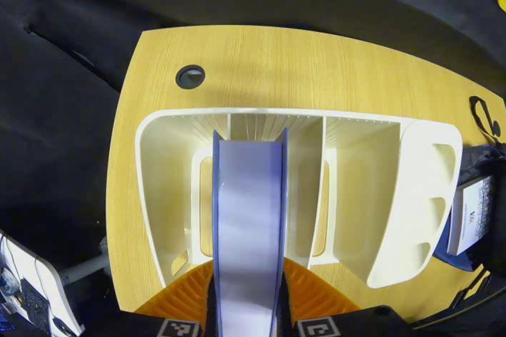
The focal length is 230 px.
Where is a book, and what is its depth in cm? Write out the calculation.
Location: (248, 237)
Edge pixels: (213, 244), (284, 244)
Apparent size = 284 - 213 = 71 px
Physical size ≈ 3.9 cm
Distance from the camera = focal length × physical size / apparent size = 230 × 3.9 / 71 = 12.6 cm
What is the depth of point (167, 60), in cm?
35.9
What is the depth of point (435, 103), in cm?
36.2
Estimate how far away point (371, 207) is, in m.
0.24
